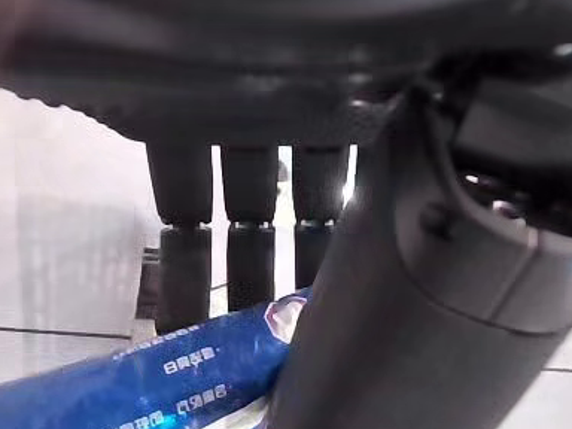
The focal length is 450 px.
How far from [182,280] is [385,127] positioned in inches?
3.56

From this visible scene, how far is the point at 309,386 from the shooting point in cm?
6.6

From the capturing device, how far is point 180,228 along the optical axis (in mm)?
143

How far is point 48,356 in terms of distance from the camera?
0.543 metres

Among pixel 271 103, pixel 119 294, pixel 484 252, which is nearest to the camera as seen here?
pixel 484 252

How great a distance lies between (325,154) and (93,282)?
0.444m

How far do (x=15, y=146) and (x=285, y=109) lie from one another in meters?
0.424

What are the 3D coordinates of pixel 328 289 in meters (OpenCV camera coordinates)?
(0.006, 0.011, 0.063)

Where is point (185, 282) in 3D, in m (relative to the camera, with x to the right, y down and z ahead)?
(-0.030, 0.020, 0.133)

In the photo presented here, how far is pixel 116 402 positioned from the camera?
0.075 meters

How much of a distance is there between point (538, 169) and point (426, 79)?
17 mm

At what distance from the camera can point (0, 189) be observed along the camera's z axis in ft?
1.440

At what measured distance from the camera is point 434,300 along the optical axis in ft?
0.166

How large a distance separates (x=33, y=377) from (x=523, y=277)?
3.15 inches

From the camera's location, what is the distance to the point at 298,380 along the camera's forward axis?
0.069m

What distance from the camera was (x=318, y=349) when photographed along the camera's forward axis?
6.4 centimetres

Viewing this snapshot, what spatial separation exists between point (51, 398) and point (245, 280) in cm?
7.0

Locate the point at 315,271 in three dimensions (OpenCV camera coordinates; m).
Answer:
(0.009, 0.017, 0.134)

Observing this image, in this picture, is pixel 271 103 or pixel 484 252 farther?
pixel 271 103

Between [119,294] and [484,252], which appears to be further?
[119,294]

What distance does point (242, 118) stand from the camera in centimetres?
8.1

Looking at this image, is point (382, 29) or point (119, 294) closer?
point (382, 29)

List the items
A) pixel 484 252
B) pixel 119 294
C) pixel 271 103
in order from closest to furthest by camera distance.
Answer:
pixel 484 252
pixel 271 103
pixel 119 294
